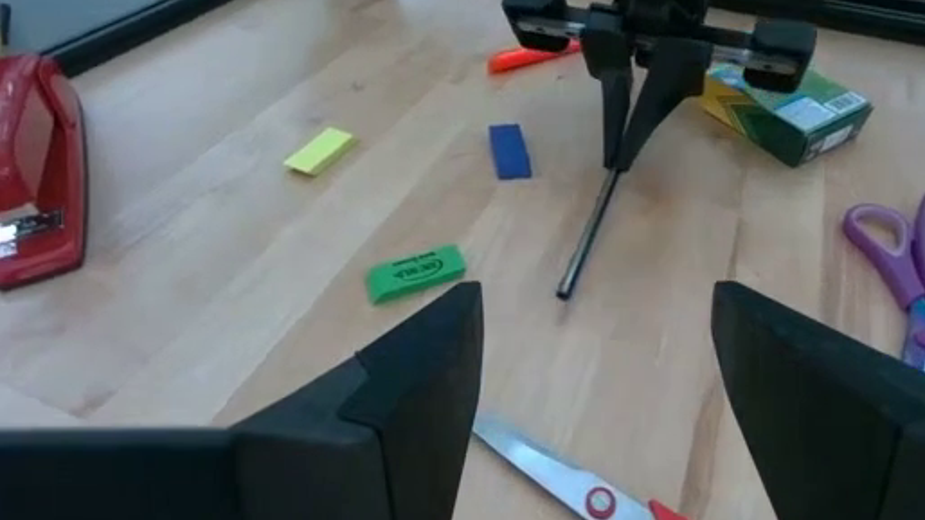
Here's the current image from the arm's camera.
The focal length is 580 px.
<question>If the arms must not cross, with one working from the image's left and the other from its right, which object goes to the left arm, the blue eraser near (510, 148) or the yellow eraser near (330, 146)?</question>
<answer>The yellow eraser</answer>
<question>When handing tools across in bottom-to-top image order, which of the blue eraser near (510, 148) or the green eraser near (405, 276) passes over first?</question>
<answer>The green eraser</answer>
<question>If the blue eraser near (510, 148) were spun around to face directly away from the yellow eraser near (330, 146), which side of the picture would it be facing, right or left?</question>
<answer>Right</answer>
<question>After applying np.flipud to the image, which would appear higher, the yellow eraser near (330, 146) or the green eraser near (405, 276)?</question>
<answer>The green eraser</answer>
